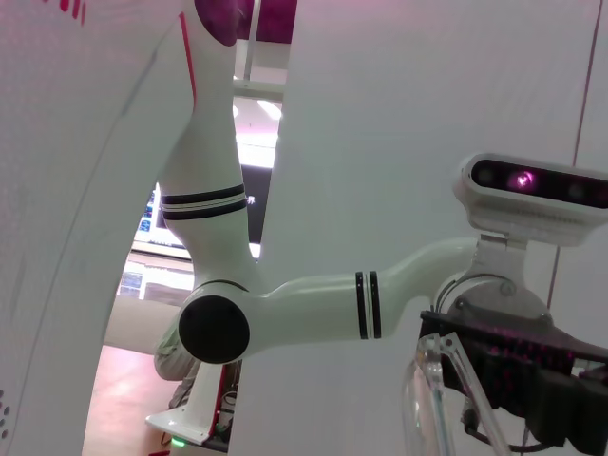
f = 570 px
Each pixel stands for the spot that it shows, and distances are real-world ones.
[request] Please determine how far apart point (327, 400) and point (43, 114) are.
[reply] About 0.599m.
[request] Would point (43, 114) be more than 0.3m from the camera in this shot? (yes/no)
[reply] no
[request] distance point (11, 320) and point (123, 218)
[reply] Straight line: 0.090m.
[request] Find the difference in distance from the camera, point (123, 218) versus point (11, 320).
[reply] 0.078m, approximately.
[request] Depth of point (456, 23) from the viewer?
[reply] Roughly 0.698m from the viewpoint.
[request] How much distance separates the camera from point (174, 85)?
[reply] Close to 0.334m.
